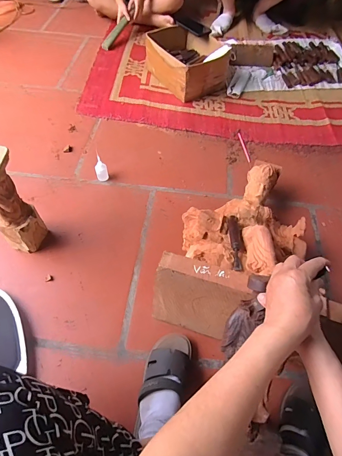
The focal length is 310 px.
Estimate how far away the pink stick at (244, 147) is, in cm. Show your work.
Edges: (238, 132), (250, 162)
Real span ≈ 12.1 cm
Apparent span = √((250 - 238)² + (162 - 132)²) = 32 px
Depth = focal length × real span / apparent span = 310 × 12.1 / 32 = 117.2 cm
